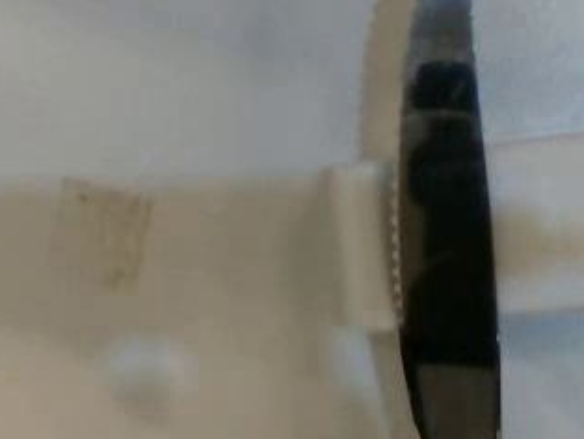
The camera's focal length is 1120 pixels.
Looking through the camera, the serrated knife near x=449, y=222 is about 18.9 cm away.
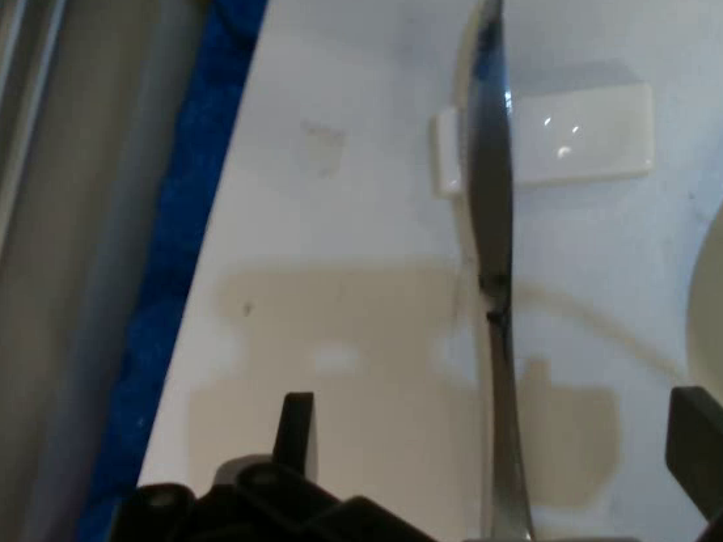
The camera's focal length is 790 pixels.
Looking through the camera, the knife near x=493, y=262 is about 28.7 cm away.
